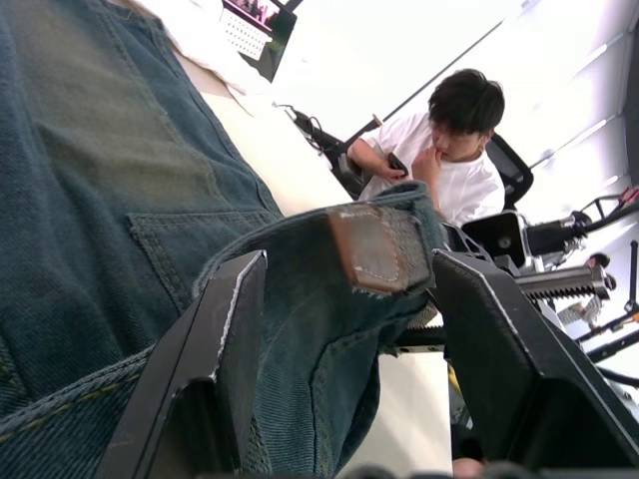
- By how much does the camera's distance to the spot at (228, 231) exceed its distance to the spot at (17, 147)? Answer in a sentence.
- Subtracting the depth of the spot at (17, 147) from that of the spot at (228, 231) gives 10.9cm.
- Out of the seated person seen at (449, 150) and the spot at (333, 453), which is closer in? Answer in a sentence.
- Of the spot at (333, 453) and the seated person seen at (449, 150), the one nearer the lens is the spot at (333, 453).
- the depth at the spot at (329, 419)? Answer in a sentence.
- The z-distance from the camera to the spot at (329, 419) is 17.6cm.
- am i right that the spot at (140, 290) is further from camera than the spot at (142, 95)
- No
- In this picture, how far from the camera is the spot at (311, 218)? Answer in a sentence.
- In camera coordinates, the spot at (311, 218) has a depth of 13.1cm.
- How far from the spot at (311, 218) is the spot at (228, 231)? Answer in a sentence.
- Going straight from the spot at (228, 231) to the spot at (311, 218) covers 13.8cm.
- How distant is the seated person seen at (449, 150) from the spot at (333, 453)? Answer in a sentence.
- The seated person seen at (449, 150) lies at a distance from the spot at (333, 453) of about 122.8cm.
